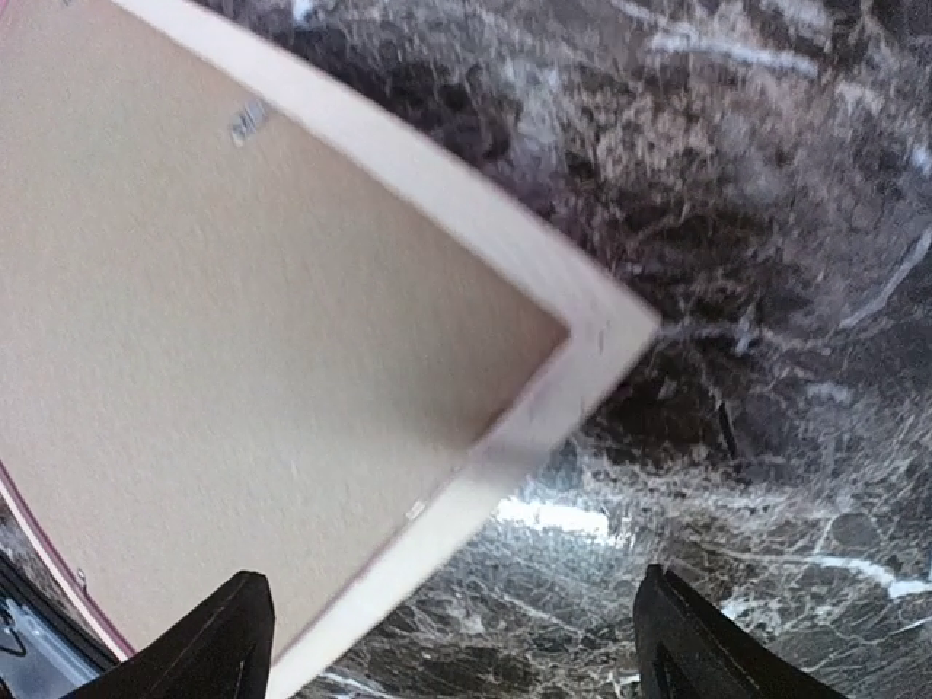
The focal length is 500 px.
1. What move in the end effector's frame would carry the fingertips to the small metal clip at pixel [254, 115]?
left by 0.067 meters, up by 0.095 meters, forward by 0.103 meters
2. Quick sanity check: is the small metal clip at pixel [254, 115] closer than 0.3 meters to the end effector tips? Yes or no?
yes
